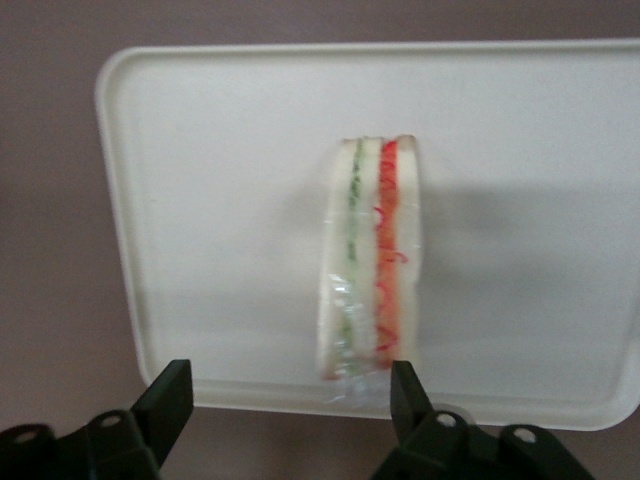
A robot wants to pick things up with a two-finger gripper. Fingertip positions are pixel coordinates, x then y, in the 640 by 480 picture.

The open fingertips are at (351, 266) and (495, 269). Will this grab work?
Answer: No

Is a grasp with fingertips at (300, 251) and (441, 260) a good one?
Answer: Yes

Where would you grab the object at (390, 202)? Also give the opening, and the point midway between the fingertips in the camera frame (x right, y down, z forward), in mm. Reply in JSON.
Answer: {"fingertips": [[306, 256], [434, 264]], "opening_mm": 72, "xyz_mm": [26, 9, 219]}

